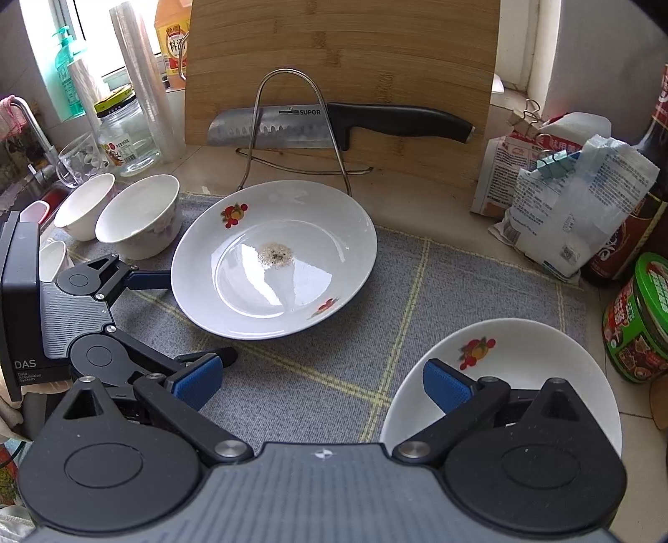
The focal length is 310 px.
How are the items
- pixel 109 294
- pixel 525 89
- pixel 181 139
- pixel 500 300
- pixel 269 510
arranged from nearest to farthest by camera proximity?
pixel 269 510 → pixel 109 294 → pixel 500 300 → pixel 525 89 → pixel 181 139

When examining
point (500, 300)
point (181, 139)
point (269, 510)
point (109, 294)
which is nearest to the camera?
point (269, 510)

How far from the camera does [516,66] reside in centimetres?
27.5

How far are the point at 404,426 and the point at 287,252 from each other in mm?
183

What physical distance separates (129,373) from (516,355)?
0.835ft

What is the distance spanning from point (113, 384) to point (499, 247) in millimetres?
339

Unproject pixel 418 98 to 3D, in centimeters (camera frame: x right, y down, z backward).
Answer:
(8.6, -16.5, -23.1)

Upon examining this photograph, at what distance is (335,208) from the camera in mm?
290

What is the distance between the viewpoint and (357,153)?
11.03 inches

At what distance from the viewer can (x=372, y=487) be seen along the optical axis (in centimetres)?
4.4

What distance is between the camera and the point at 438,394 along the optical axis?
111 millimetres

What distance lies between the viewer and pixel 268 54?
10.19 inches

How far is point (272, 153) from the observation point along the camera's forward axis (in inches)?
16.33

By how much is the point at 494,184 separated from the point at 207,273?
0.971ft

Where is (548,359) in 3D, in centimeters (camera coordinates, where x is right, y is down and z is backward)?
(16.5, 5.4, -17.8)

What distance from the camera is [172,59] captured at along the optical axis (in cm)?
35.9

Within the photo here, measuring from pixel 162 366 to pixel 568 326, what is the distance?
325mm

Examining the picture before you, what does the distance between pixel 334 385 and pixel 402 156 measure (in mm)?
208

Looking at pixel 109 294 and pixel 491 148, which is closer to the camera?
pixel 109 294

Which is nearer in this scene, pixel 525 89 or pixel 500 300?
pixel 500 300

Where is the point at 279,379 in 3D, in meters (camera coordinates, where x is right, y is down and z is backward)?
(-0.031, 0.069, -0.219)

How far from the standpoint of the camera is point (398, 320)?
0.787 ft

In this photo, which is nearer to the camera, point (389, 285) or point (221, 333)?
point (221, 333)
